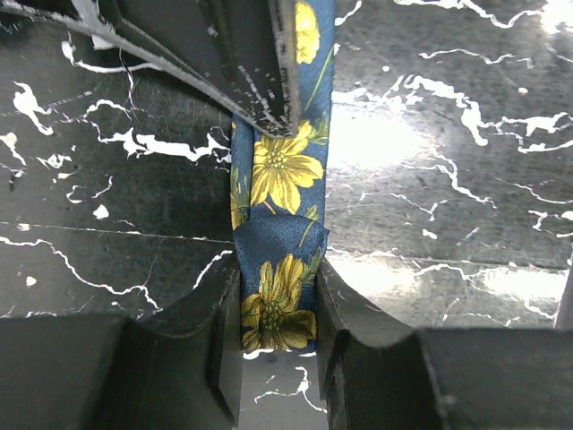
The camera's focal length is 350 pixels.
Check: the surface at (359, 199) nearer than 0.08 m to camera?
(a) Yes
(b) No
(b)
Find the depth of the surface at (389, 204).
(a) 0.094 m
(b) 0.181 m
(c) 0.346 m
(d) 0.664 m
(b)
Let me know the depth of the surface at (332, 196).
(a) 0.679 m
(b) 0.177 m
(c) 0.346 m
(b)
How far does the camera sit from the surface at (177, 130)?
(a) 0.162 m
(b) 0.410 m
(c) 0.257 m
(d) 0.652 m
(a)
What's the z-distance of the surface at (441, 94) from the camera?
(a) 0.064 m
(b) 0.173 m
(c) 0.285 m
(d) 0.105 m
(b)
